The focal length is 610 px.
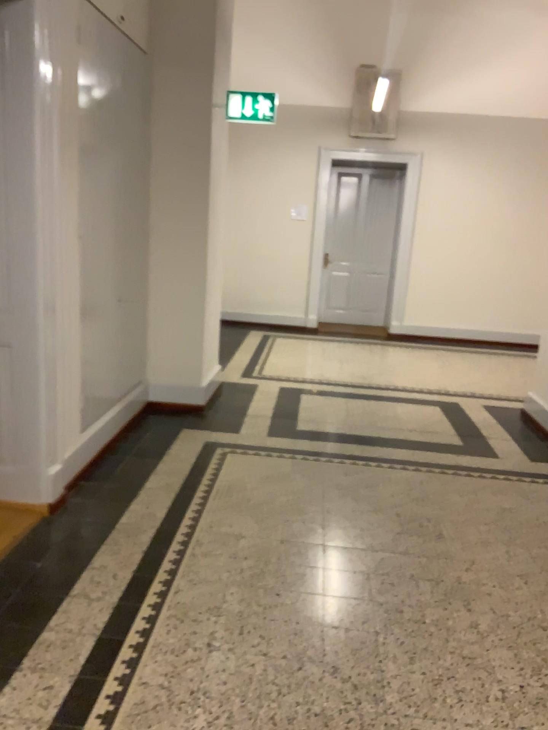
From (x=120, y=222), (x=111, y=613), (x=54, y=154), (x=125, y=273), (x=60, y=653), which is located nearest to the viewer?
(x=60, y=653)

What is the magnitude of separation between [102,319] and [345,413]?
2119 mm

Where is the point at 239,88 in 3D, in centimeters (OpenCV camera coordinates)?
(-26, -213, 486)

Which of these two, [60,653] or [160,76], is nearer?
[60,653]

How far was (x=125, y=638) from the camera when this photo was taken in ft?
7.12

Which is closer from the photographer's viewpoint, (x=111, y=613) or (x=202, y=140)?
(x=111, y=613)

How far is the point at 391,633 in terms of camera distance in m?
2.30

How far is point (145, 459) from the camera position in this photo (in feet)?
12.3

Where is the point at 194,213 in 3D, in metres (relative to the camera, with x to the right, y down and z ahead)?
(-0.57, -1.04, 4.45)

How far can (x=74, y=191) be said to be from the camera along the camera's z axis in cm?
292

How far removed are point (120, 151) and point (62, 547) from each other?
2290 mm

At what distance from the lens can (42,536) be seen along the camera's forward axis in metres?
2.80

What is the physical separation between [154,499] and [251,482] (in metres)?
0.59

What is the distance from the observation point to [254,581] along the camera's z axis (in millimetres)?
2561

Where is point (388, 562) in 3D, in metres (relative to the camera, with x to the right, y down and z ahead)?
(0.52, 0.93, 2.78)

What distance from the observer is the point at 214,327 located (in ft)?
16.1

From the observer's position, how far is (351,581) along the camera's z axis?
2.61 meters

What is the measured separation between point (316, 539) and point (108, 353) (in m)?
1.73

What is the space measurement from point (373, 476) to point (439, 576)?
1.07 metres

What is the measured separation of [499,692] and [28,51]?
310 cm

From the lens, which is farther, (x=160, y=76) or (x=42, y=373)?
(x=160, y=76)

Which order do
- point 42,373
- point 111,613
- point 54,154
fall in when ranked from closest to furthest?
point 111,613 < point 54,154 < point 42,373

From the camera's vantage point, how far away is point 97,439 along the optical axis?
3.56 m
